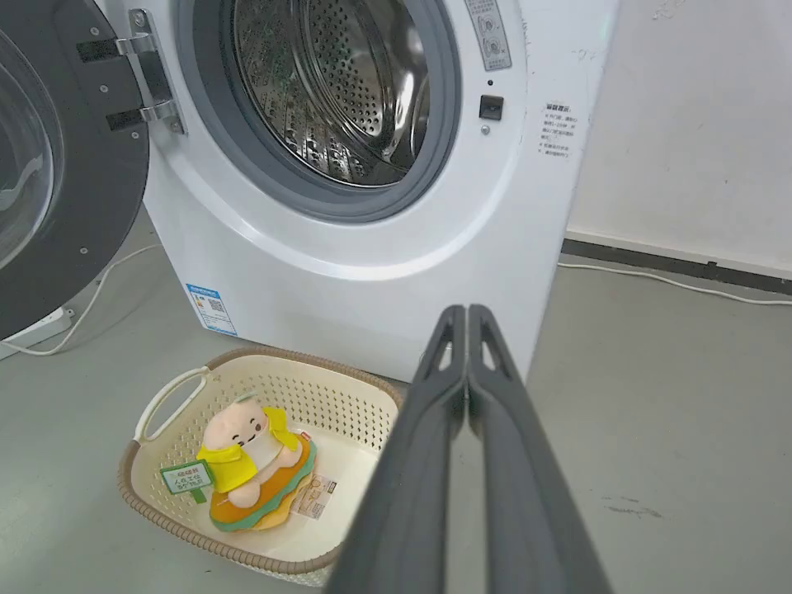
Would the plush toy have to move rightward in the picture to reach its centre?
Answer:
yes
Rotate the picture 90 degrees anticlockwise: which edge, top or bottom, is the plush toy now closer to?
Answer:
bottom
